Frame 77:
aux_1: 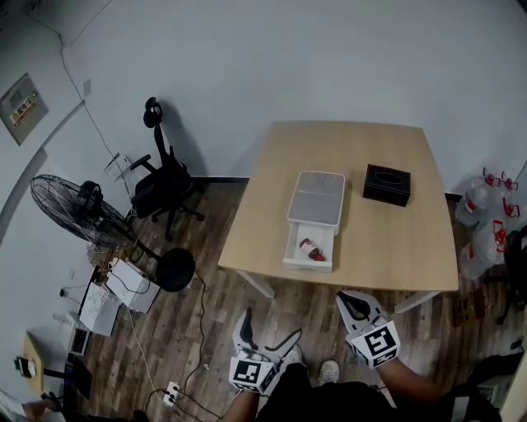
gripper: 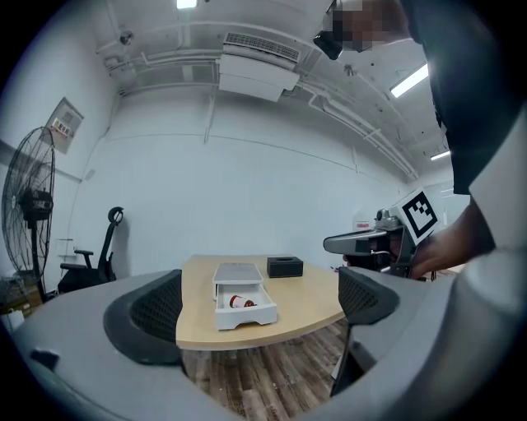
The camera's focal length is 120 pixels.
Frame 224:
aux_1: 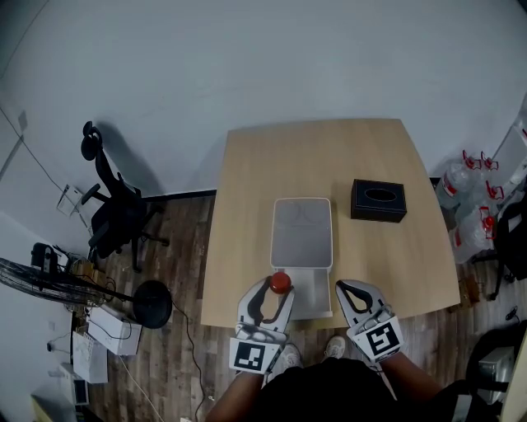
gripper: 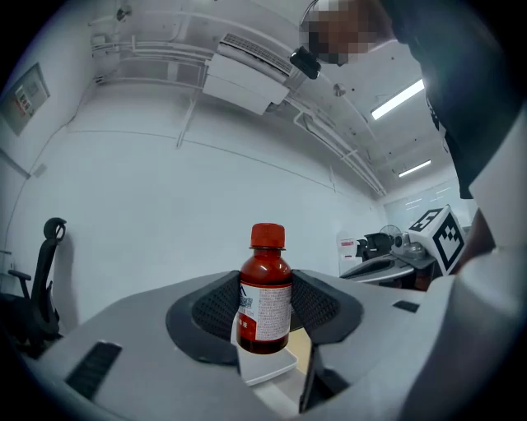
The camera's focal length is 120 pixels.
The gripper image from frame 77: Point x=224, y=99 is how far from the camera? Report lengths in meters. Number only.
1.43
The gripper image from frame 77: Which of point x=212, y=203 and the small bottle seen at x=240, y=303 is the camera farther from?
point x=212, y=203
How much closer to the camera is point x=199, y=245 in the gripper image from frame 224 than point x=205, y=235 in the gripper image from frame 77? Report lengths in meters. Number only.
0.31
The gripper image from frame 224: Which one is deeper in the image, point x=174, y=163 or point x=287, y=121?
point x=287, y=121
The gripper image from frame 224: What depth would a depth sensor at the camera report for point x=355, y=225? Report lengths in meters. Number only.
2.38
